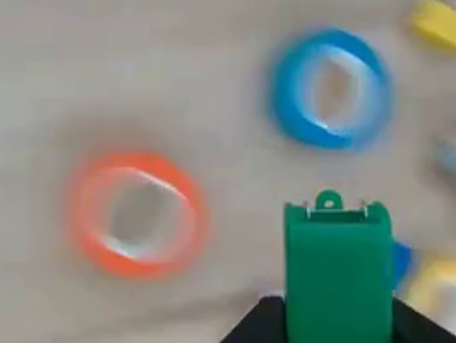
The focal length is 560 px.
(1) between the small green block seen at (338, 263) and the blue tape roll seen at (328, 45) which is further from camera
Solution: the blue tape roll
(2) Checking: how far is the blue tape roll seen at (328, 45) from the small green block seen at (338, 263), in centimeters? No need to be exact.
Solution: 22 cm
(3) Planning a pinch grasp on the blue tape roll seen at (328, 45): how wide is it, in centimeters? No need to be exact.
Solution: 7 cm
